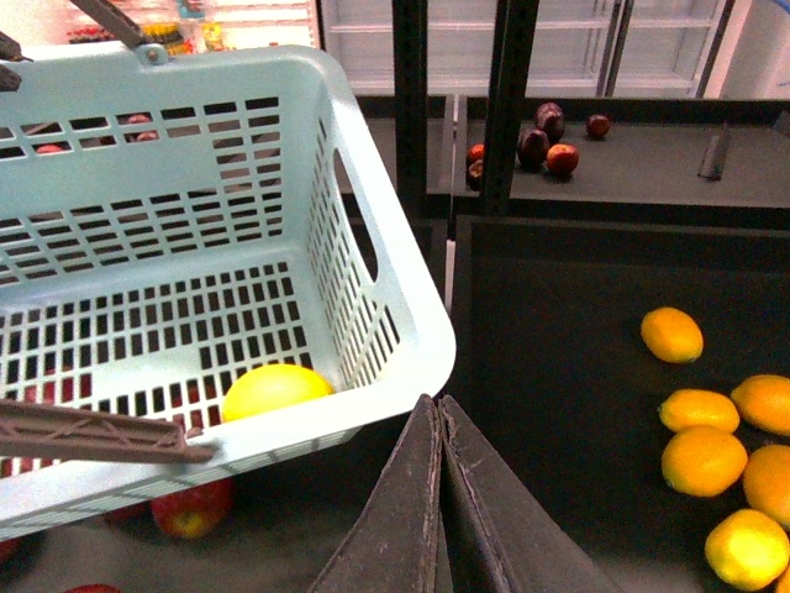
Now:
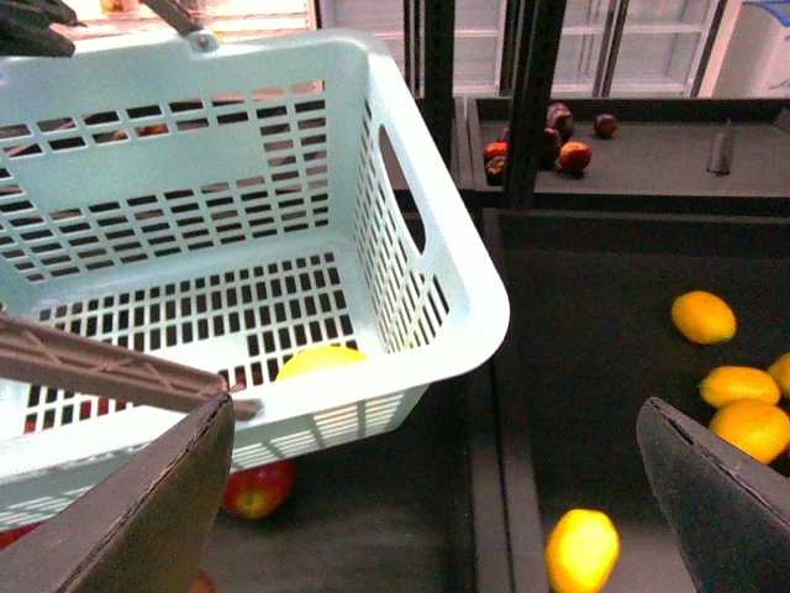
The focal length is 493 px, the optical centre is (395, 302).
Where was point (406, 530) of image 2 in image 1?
hidden
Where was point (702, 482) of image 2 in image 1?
on the gripper
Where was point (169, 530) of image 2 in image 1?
on the gripper
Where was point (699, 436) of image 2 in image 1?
on the gripper
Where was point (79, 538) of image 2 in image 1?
on the gripper
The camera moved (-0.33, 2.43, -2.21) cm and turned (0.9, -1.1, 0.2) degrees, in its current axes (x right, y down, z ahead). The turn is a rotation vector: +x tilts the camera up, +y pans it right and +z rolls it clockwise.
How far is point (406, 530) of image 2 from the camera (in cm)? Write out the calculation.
Same point in image 1: hidden, so can't triangulate
Depth by eye ≈ 46.2 cm
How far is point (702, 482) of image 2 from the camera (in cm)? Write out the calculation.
Same point in image 1: it moves with the camera, so can't triangulate
Depth by eye ≈ 8.1 cm
